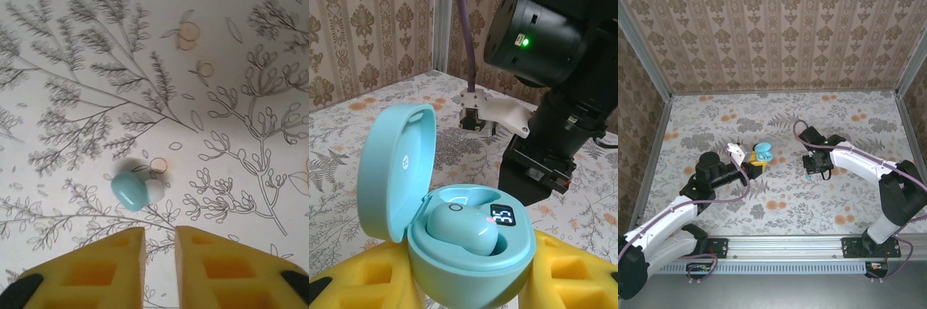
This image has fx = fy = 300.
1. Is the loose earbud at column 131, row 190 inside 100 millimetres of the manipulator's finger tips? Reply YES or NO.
YES.
